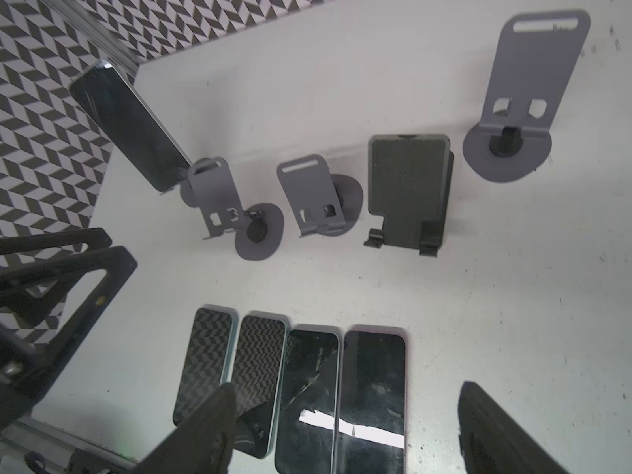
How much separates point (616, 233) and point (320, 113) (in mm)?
370

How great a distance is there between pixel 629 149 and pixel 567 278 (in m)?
0.134

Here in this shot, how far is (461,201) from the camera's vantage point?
0.283 m

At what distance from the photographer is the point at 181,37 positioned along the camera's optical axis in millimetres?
608

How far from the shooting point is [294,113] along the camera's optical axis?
43.5 centimetres

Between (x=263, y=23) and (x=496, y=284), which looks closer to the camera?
(x=496, y=284)

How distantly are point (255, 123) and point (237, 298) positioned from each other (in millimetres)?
276

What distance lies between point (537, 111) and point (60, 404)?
2.591 feet

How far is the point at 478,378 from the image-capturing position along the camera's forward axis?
23.2 cm

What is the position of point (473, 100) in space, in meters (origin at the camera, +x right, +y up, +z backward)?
(0.193, 0.155, -0.309)

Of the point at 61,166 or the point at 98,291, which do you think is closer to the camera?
the point at 98,291

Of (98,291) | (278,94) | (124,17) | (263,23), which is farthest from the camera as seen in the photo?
(124,17)

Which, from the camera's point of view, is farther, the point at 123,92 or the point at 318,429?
the point at 123,92

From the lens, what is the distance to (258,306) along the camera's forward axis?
363 mm

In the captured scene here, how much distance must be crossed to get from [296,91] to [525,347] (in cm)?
44.8

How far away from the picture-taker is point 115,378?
44.8cm

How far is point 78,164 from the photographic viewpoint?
648 mm

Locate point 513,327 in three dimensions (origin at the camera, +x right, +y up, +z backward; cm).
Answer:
(18.8, -8.1, -23.0)

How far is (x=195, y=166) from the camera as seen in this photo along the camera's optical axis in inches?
12.81

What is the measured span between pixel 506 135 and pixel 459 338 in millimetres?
210

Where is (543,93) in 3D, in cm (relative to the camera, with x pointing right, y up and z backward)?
(19.0, 11.3, -20.7)

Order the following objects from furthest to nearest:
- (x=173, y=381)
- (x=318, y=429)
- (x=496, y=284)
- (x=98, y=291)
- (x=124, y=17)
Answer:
(x=124, y=17)
(x=173, y=381)
(x=318, y=429)
(x=496, y=284)
(x=98, y=291)

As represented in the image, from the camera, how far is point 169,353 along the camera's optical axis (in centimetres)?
41.1
